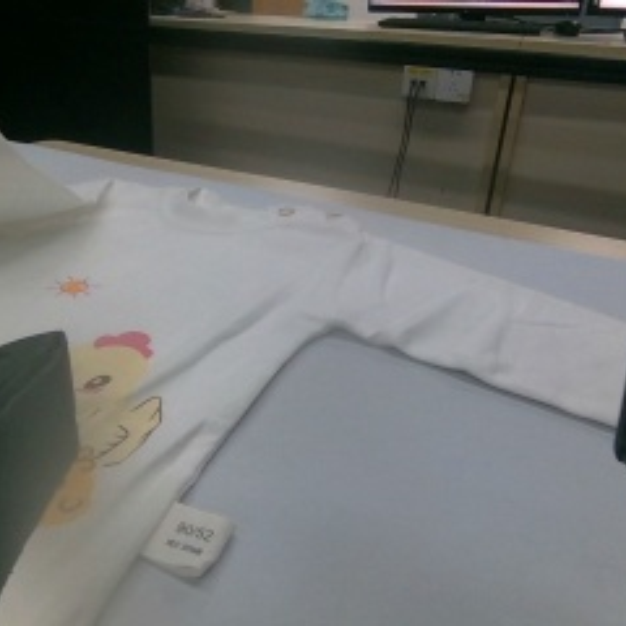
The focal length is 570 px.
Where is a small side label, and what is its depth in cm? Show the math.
Position in the image: (189, 538)
Endpoints: (171, 571), (207, 511)
Apparent size = √((207 - 171)² + (571 - 511)²) = 70 px
Real size ≈ 2.2 cm
Distance from the camera = focal length · real size / apparent size = 570 · 2.2 / 70 = 17.9 cm
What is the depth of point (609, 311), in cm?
32.7
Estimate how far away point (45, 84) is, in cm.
110.1
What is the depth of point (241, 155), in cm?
171.8
